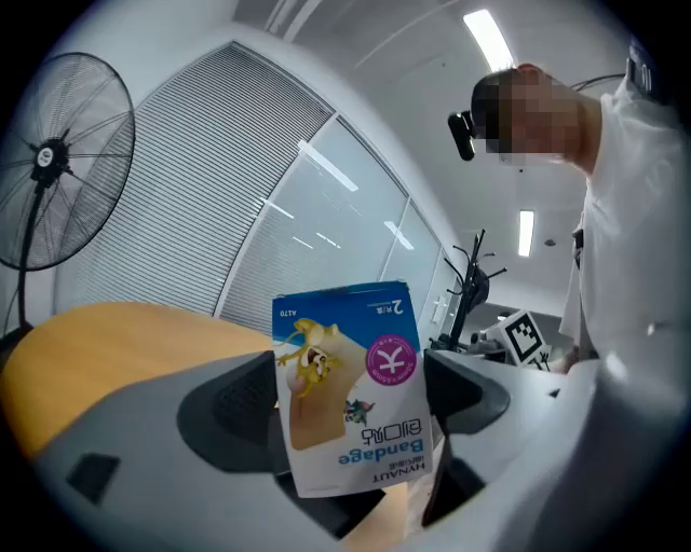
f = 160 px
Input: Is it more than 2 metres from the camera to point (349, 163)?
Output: No.
